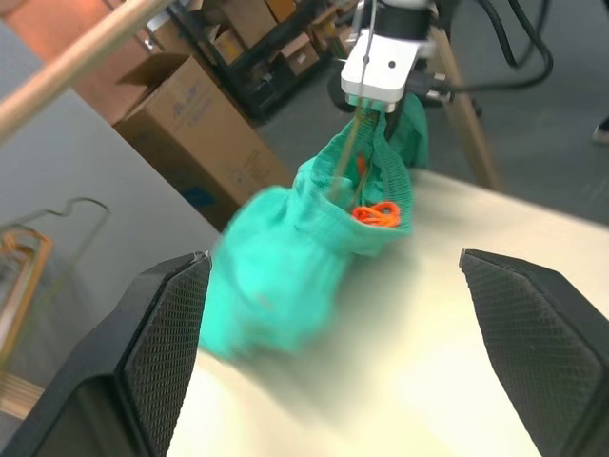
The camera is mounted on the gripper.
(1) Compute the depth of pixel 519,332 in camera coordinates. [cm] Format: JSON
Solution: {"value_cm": 7.8}
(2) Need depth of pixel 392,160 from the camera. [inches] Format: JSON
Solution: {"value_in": 13.8}
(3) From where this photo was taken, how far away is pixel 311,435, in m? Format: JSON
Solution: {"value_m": 0.319}
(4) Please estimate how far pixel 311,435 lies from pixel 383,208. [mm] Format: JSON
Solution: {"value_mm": 209}
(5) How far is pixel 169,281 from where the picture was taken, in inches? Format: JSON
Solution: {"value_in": 3.0}
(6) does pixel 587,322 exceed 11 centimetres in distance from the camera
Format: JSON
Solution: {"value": false}
